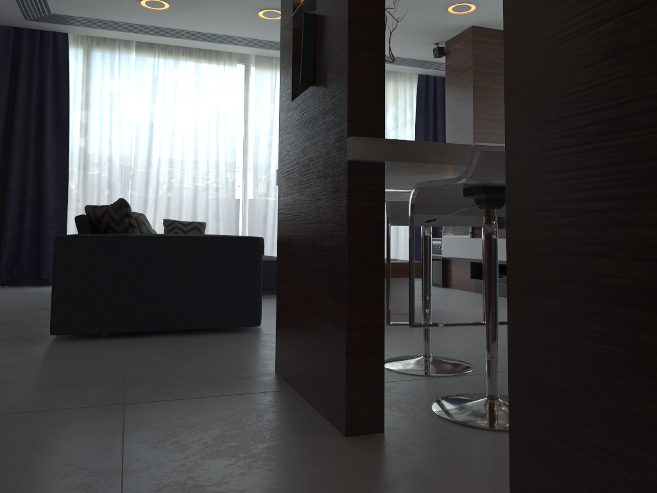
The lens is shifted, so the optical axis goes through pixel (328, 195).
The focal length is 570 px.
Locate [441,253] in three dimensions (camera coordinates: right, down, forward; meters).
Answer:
(1.23, 0.63, 6.20)

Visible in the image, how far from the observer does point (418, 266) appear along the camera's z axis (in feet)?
12.3

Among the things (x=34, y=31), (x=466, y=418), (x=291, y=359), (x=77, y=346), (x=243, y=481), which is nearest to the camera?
(x=243, y=481)

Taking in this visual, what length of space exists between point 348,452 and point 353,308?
13.3 inches

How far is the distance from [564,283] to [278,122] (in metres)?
5.92

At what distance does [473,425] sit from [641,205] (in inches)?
42.2

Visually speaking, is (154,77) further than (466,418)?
Yes

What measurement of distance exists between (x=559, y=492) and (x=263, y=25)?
5.29 metres

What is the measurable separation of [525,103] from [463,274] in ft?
15.9

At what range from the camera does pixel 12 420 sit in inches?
60.4

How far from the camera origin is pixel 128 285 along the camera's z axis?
9.10 ft

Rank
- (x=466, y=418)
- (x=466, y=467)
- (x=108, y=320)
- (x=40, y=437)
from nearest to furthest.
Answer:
1. (x=466, y=467)
2. (x=40, y=437)
3. (x=466, y=418)
4. (x=108, y=320)

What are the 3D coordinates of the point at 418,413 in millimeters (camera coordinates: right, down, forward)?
(258, 623, 1621)

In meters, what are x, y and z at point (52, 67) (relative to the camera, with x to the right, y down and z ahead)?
(-2.81, -1.30, 5.76)

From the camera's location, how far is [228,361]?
2.27 m

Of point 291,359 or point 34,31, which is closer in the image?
point 291,359

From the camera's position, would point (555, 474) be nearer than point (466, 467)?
Yes

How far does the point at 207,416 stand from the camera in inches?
62.2

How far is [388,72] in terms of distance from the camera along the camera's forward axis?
705 centimetres

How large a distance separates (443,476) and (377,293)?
18.0 inches

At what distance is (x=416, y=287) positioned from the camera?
18.8 feet

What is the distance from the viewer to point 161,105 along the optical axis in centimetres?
614

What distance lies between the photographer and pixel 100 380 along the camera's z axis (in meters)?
1.96
